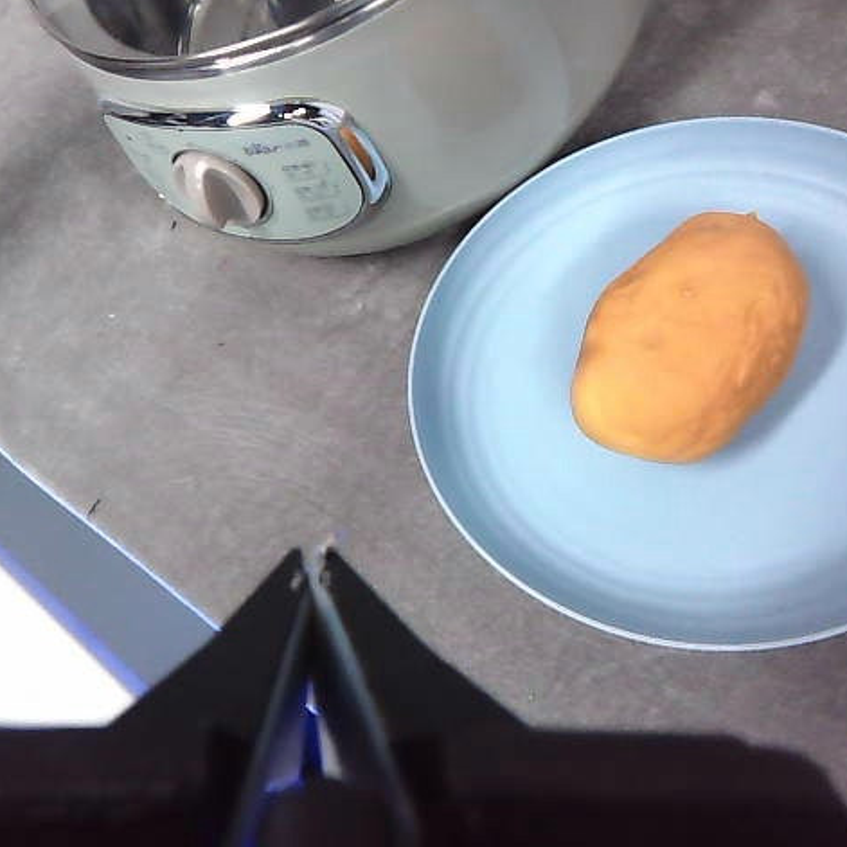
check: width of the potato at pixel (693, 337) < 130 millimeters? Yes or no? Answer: yes
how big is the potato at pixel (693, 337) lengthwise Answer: 89 millimeters
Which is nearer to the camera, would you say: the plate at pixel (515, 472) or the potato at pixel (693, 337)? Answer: the potato
